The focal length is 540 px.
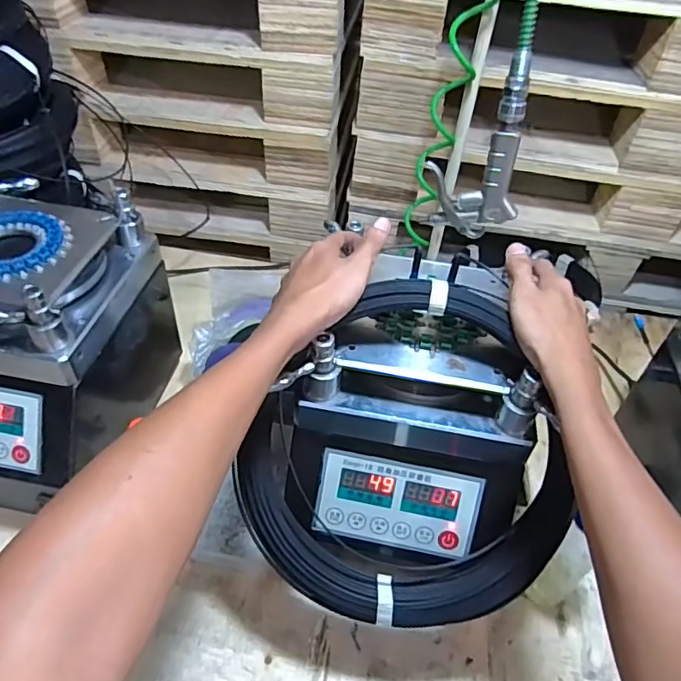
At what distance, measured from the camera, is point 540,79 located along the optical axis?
0.855 metres

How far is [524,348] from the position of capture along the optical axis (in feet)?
1.426

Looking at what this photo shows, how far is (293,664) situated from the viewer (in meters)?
0.551

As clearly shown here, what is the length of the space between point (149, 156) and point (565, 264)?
870 mm

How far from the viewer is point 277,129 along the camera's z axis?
97.0 cm

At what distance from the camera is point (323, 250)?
1.576ft

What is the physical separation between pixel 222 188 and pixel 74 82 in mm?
304

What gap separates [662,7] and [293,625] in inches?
37.36

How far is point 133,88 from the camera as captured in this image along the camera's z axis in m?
1.063

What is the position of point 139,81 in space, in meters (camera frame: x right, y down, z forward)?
(-0.397, -0.510, 1.063)

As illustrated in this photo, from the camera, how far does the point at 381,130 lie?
3.058 feet

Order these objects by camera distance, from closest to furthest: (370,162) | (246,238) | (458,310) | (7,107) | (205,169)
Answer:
(458,310) → (7,107) → (370,162) → (205,169) → (246,238)

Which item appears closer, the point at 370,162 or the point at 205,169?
the point at 370,162

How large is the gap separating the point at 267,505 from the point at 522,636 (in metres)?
0.326

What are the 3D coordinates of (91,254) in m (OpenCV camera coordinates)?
(-0.262, -0.091, 0.569)

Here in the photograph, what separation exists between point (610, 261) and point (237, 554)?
33.06 inches

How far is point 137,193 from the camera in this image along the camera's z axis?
47.68 inches

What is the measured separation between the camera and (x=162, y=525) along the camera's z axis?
26.5 cm

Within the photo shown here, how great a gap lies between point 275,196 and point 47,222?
546 mm

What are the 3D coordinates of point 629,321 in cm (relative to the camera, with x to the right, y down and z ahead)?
(51.3, -3.4, 95.9)

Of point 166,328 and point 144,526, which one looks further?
point 166,328

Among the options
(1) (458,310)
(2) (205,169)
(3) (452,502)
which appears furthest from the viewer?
(2) (205,169)

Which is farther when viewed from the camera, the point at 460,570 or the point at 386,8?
the point at 386,8
